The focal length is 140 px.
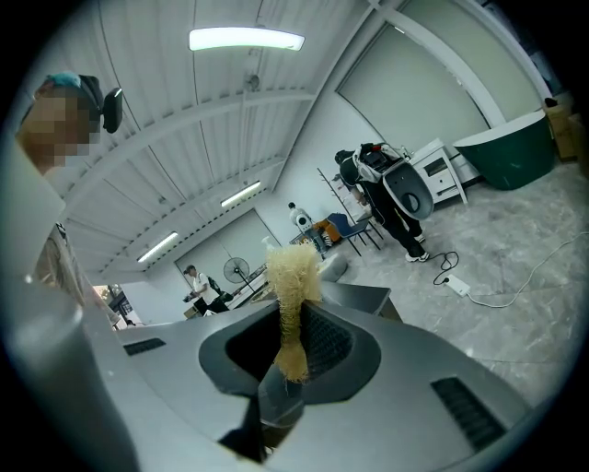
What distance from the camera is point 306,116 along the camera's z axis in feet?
7.863

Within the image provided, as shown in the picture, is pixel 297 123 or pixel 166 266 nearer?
pixel 297 123

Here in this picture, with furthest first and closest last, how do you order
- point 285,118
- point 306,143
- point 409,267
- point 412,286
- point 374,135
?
1. point 306,143
2. point 285,118
3. point 374,135
4. point 409,267
5. point 412,286

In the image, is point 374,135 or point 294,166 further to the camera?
point 294,166

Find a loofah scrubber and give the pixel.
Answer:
[293, 268]

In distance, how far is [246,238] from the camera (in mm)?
4588

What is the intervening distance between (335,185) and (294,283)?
10.209 feet

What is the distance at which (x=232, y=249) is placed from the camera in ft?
14.318

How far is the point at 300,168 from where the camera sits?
358.0cm

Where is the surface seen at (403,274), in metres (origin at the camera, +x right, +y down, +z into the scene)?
(1.111, 0.424, 1.158)

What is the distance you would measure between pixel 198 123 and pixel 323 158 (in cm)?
248.4

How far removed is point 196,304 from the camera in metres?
3.098

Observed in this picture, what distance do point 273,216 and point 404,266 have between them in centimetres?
429.9

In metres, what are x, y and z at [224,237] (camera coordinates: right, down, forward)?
(-2.305, 0.170, 4.336)

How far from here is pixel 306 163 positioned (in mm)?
3351

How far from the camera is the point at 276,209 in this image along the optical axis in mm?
5056

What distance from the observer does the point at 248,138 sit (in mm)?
2362

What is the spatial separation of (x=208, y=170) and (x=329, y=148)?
8.265ft
